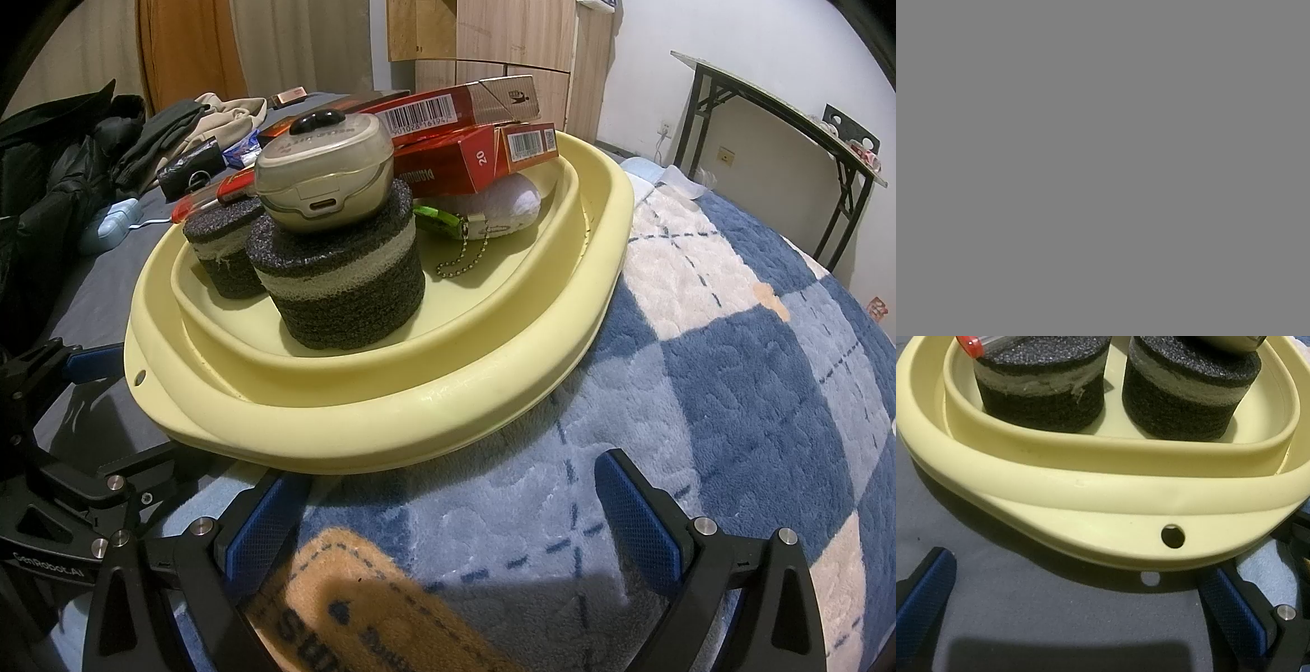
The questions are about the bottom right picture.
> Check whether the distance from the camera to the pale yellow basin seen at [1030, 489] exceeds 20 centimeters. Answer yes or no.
No
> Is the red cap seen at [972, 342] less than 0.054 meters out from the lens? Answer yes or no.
No
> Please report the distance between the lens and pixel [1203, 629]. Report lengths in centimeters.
10.4 centimeters
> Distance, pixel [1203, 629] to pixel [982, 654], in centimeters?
8.7 centimeters
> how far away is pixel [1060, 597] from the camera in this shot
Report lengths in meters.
0.104 meters
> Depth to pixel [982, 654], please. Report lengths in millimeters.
89 millimeters
